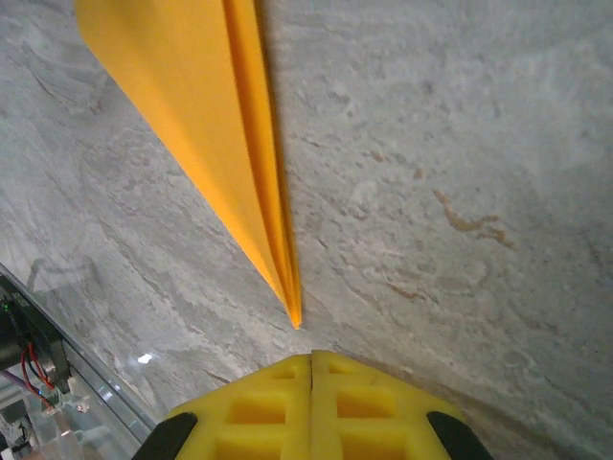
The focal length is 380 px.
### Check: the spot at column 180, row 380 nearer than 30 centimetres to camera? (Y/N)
Y.

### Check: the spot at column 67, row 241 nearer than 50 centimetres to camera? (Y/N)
Y.

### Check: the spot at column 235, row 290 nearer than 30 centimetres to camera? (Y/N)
Y.

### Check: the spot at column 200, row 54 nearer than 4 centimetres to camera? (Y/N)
N.

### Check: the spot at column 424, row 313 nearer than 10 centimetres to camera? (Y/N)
Y.

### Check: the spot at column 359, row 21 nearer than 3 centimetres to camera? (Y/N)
N.

